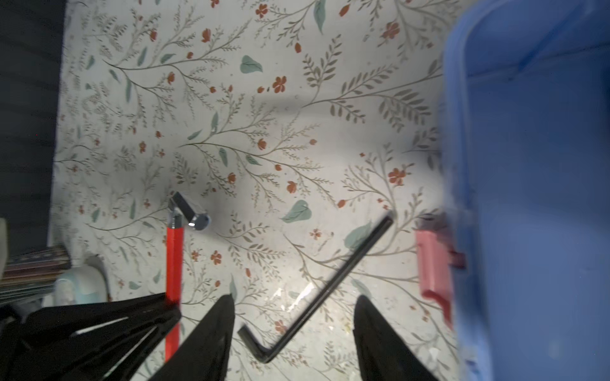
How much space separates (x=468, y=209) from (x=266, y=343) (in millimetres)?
229

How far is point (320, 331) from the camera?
20.6 centimetres

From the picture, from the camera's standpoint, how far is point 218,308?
0.082m

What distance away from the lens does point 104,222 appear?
1.194ft

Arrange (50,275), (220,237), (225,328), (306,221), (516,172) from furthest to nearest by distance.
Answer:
(50,275) > (220,237) > (306,221) > (516,172) > (225,328)

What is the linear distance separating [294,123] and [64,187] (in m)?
0.506

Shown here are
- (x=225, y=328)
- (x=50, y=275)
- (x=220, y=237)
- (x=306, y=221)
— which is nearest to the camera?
(x=225, y=328)

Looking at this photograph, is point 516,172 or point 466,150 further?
point 516,172

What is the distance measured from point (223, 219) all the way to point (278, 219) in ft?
0.244

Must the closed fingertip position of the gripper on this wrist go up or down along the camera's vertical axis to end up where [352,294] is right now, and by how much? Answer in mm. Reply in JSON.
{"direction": "down", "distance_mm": 42}

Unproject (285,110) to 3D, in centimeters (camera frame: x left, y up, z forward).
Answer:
(0.9, 7.3, 22.0)

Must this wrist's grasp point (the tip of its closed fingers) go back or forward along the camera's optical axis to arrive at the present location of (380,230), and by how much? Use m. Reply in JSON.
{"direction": "forward", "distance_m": 0.086}

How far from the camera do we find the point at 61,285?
1.152 ft

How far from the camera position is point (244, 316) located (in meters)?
0.243

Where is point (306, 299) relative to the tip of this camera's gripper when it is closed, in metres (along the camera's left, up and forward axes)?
(-0.014, -0.055, 0.118)

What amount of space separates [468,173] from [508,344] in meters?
0.135

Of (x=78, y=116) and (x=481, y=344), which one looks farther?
(x=78, y=116)

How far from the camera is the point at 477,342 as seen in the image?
0.320ft

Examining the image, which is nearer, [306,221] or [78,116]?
[306,221]

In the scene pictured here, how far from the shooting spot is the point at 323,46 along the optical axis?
0.203 meters

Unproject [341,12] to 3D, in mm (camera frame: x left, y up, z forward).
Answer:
(-44, 148, 195)

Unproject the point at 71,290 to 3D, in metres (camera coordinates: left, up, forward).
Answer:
(0.353, -0.157, 0.339)

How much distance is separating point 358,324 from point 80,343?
0.528ft

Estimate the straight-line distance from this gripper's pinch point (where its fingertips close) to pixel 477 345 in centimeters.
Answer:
8.7

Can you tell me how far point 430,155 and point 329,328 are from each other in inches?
6.67

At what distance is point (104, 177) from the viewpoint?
0.362m

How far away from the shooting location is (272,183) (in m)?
0.227
